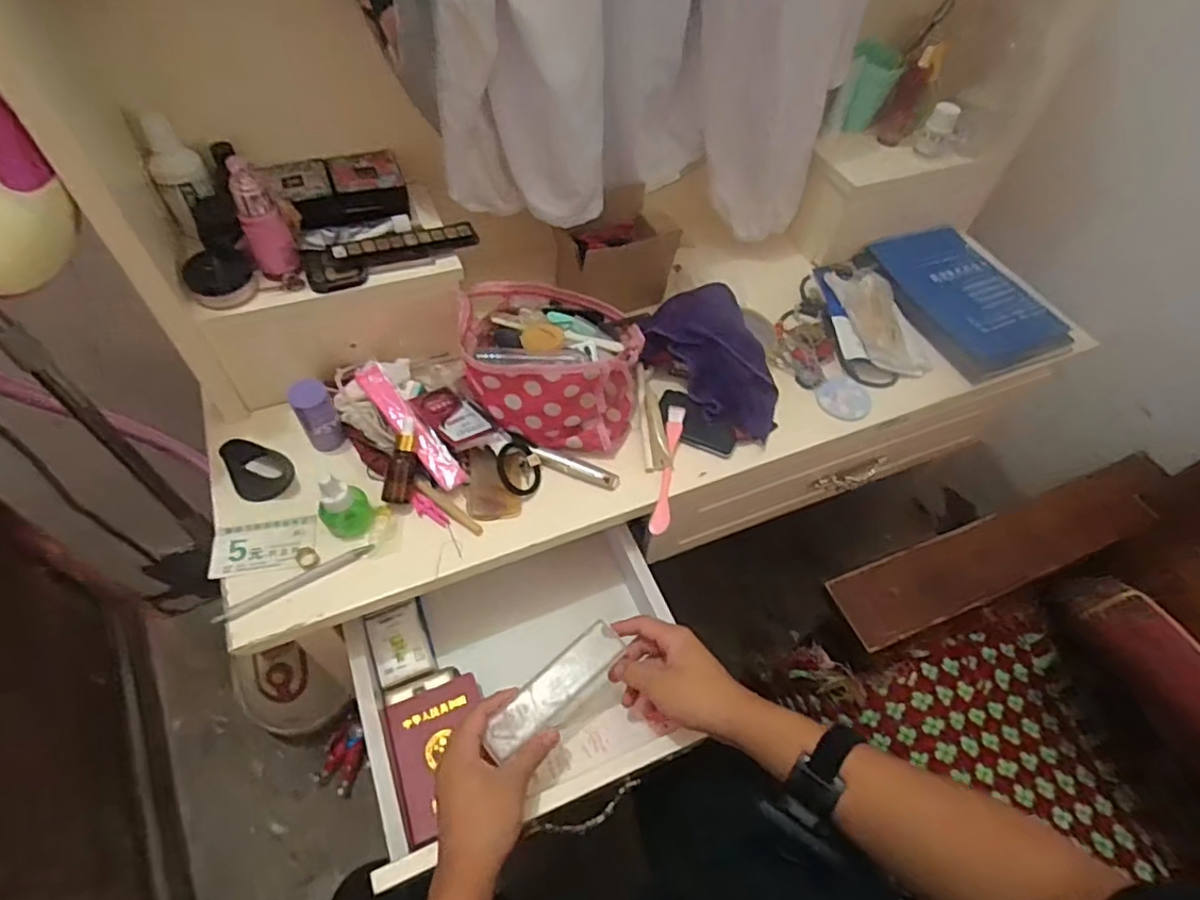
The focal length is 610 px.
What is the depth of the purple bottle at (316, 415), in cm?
60.9
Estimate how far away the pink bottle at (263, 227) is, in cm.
54.2
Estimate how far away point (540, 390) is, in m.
0.600
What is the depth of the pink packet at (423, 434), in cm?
61.2
